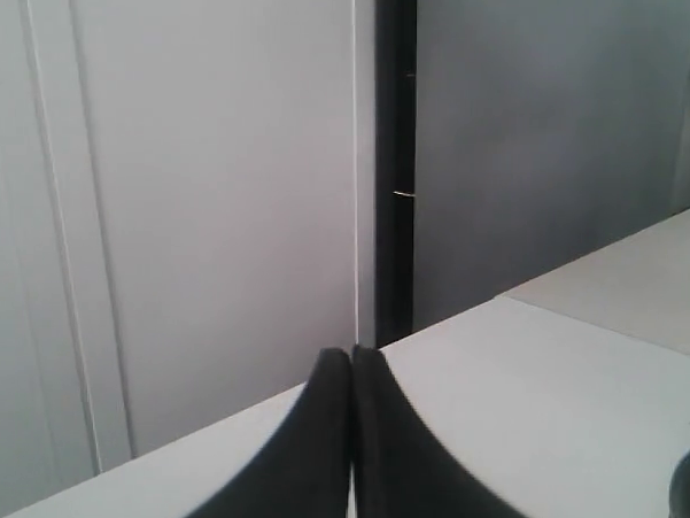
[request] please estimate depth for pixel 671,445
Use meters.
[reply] 0.577 meters
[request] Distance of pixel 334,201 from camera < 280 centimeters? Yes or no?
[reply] Yes
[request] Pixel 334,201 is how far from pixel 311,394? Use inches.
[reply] 42.7 inches
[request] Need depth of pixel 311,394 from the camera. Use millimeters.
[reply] 95 millimeters
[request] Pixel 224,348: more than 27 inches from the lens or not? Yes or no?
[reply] Yes
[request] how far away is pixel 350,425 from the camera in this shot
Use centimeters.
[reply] 9.0 centimeters
